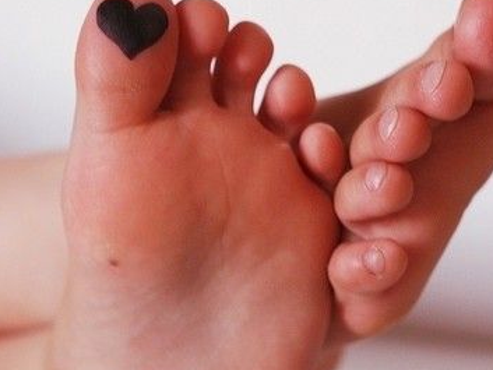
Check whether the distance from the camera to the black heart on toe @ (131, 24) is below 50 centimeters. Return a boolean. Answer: false
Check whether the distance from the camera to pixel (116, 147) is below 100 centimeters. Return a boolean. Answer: true
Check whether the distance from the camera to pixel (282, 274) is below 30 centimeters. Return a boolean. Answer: false
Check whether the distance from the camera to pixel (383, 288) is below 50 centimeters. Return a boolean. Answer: false
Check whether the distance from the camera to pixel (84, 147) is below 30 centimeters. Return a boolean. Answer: false
